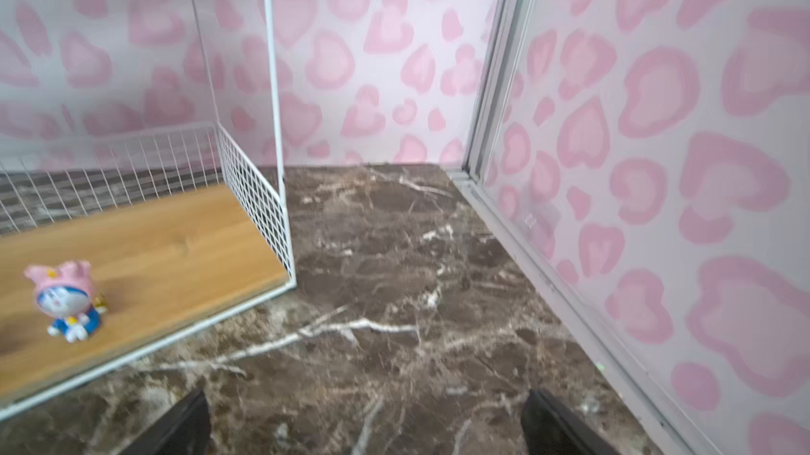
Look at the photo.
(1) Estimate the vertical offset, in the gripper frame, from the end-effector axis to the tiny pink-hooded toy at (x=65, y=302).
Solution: For the arm to point straight at the tiny pink-hooded toy at (x=65, y=302), its up/down shift in the gripper frame is 4.5 cm down.
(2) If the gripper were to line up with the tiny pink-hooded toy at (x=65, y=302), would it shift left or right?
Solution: The lateral correction needed for the tiny pink-hooded toy at (x=65, y=302) is to the left.
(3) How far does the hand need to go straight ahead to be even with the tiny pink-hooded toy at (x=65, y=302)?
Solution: For the fingertips to be even with the tiny pink-hooded toy at (x=65, y=302), the arm must advance 9.8 cm.
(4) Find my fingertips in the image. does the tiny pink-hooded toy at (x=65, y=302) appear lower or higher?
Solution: The tiny pink-hooded toy at (x=65, y=302) is higher in the image.
